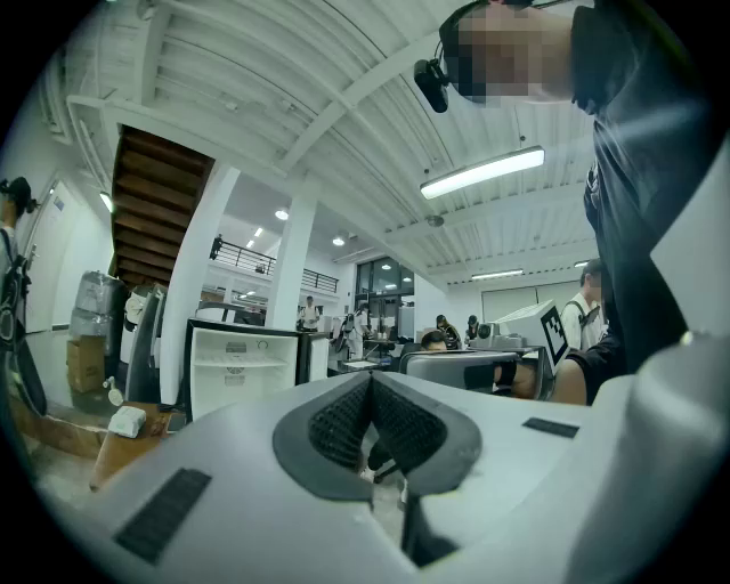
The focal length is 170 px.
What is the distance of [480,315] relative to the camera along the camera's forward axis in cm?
485.8

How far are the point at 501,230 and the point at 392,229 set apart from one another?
6.392 feet

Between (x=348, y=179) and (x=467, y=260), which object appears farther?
(x=467, y=260)

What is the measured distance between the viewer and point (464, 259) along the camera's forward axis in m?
3.536

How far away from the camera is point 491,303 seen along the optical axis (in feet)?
15.852

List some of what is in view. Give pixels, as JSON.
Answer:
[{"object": "shelf", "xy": [240, 363]}]

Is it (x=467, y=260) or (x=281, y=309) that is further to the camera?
(x=467, y=260)

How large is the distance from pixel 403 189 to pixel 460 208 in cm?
89.5

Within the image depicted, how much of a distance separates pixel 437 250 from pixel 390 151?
8.470 ft

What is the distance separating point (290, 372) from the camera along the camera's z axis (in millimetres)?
649

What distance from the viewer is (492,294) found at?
4.853 m

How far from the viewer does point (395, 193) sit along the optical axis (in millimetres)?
2013

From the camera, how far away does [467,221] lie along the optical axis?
2.159 meters

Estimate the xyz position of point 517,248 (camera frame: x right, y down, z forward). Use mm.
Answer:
(3166, -884, 2934)

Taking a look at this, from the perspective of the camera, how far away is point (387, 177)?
69.98 inches

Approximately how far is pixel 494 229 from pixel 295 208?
10.118 ft

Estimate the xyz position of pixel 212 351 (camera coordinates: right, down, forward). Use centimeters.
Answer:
(-64.3, 25.8, 54.8)
